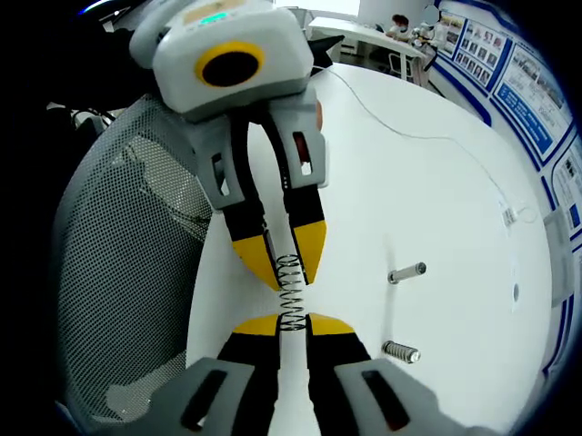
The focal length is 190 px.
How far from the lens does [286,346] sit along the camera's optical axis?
169mm

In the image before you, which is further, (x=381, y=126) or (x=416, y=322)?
(x=381, y=126)

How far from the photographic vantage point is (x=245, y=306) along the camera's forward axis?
0.609 ft

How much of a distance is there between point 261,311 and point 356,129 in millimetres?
316

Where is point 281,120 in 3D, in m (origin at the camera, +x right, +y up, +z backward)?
(-0.008, 0.061, -0.101)

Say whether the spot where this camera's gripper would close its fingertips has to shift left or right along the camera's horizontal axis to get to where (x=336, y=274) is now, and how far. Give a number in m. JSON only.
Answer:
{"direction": "right", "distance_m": 0.042}

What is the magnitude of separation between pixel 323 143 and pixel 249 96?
5.1 cm

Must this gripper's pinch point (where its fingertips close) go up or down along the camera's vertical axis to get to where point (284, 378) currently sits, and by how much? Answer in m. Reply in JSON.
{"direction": "down", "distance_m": 0.100}

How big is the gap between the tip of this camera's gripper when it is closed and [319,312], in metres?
0.069

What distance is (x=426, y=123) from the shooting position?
331 mm

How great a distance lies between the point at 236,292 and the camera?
19.2 centimetres

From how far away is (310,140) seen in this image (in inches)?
4.12

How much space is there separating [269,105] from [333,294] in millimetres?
182

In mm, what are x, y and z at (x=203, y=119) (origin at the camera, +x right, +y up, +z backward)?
(-55, 64, -94)

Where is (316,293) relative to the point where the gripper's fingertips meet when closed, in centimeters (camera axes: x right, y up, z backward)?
(1.9, -1.1, -6.7)

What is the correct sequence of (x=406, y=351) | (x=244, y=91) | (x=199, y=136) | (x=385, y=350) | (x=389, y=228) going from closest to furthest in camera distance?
(x=244, y=91)
(x=199, y=136)
(x=406, y=351)
(x=385, y=350)
(x=389, y=228)

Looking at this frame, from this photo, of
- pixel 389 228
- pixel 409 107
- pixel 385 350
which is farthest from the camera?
pixel 409 107

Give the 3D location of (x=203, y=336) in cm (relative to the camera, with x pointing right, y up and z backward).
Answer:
(-10.1, -12.4, -16.9)

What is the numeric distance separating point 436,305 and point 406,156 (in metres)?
0.242

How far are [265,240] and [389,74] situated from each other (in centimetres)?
244.1

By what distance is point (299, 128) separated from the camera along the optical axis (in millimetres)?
103

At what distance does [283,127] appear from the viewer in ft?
0.334

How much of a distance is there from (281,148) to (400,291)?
7.86 inches

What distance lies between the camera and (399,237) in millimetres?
219

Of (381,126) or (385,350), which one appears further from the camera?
(381,126)

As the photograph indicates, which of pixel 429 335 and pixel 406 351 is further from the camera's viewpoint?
pixel 429 335

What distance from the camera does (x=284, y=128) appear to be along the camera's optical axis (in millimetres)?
102
